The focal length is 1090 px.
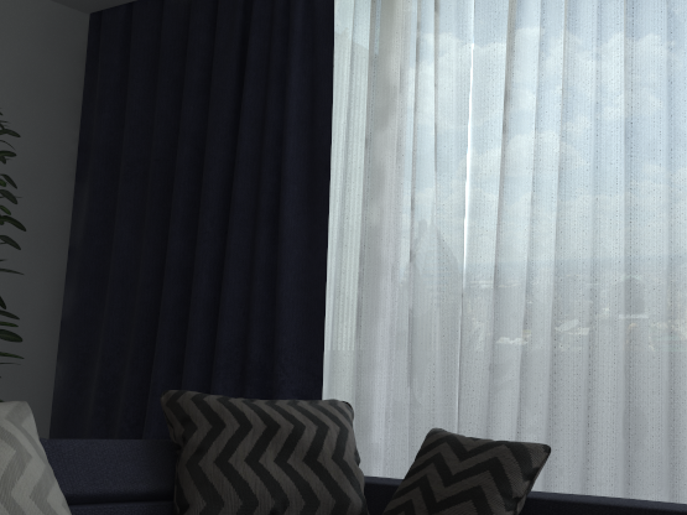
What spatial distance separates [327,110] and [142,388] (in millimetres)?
1473

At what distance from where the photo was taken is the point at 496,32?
3950 millimetres

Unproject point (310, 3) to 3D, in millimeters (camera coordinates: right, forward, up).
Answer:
(-139, 4540, 1059)

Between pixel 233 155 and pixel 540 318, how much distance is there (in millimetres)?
1644

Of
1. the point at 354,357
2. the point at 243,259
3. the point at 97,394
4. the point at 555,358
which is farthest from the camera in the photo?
the point at 97,394

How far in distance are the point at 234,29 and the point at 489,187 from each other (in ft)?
4.88

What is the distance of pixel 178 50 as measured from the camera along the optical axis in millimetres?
4988

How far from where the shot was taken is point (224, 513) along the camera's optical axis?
2.95 meters

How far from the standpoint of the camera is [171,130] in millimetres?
4952

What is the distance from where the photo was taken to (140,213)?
501cm

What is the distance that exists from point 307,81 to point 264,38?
32 centimetres

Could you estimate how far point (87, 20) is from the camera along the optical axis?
5419 millimetres

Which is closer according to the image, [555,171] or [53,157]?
[555,171]

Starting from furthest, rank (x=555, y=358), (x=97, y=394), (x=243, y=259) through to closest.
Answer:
(x=97, y=394), (x=243, y=259), (x=555, y=358)

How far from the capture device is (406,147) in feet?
13.6

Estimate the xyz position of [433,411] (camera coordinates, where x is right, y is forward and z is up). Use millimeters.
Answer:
(325, 3927, -551)

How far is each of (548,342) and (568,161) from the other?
0.62m

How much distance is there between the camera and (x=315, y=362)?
4.23 meters

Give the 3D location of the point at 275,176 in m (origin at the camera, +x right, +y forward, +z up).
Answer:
(-0.28, 4.51, 0.33)

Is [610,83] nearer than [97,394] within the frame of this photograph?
Yes

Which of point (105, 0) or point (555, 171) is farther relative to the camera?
point (105, 0)

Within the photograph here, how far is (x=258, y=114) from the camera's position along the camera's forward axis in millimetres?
4600

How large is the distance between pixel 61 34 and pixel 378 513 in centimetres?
313
